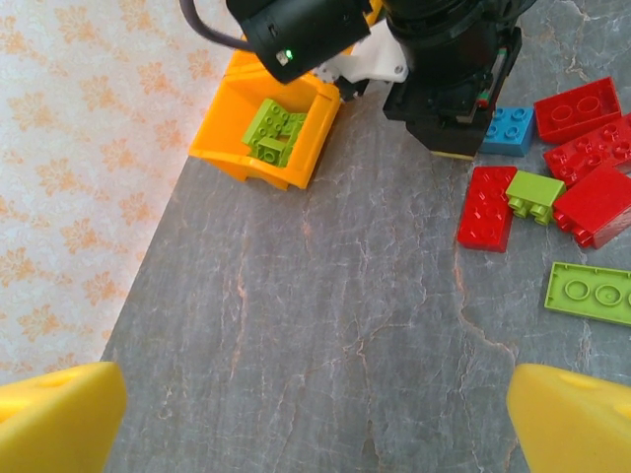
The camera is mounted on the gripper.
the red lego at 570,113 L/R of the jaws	Right.
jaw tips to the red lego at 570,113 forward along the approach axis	22.1 centimetres.
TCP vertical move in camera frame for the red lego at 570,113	Up.
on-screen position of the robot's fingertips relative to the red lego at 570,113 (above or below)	Below.
